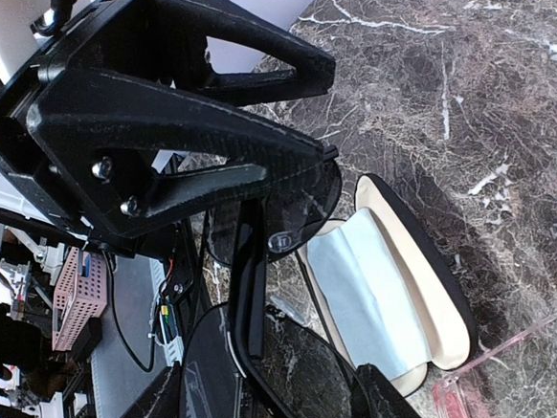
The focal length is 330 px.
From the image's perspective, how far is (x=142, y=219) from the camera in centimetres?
10.6

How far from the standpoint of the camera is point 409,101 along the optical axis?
28.9 centimetres

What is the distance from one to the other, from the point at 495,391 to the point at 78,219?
0.255 meters

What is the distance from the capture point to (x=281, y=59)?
116mm

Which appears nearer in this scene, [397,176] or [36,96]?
[36,96]

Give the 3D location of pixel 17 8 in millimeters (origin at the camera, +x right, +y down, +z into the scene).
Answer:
(-85, -67, 70)

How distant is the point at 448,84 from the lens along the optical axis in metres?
0.263

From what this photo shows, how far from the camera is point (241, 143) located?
82mm

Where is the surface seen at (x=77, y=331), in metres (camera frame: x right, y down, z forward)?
(-0.498, 0.302, 0.668)

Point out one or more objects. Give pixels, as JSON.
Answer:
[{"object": "black sunglasses", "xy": [215, 398]}]

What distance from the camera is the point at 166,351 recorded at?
43.2 centimetres

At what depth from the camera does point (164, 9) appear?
105 mm

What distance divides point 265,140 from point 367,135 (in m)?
0.255

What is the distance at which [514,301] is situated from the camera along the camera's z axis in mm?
176

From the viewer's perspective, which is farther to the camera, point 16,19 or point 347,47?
point 347,47

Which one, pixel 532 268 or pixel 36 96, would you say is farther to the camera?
pixel 532 268

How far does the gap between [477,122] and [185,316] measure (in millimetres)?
417

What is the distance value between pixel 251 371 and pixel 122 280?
25.90 inches
